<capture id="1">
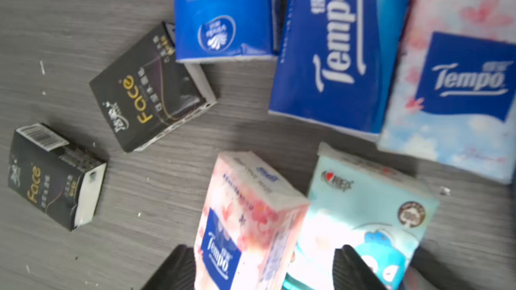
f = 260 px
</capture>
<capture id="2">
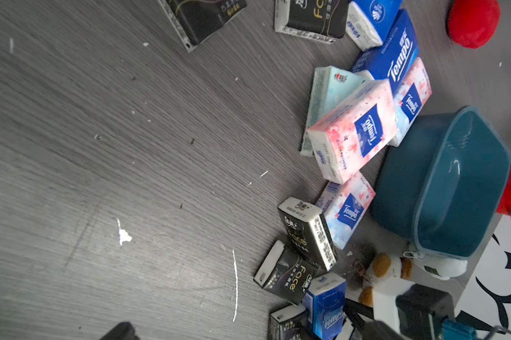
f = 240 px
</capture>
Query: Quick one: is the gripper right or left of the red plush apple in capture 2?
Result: Left.
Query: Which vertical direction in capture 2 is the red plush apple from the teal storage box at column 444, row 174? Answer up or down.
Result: Up.
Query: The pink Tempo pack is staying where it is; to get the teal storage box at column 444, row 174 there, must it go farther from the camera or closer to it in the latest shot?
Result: Closer.
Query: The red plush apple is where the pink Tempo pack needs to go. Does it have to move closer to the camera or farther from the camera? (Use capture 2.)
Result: Farther.
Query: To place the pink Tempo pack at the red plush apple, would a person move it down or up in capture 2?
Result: Up.
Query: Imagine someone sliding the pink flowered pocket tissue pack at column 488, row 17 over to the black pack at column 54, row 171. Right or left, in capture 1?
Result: Left.
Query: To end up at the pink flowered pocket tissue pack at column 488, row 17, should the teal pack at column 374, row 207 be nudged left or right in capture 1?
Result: Right.
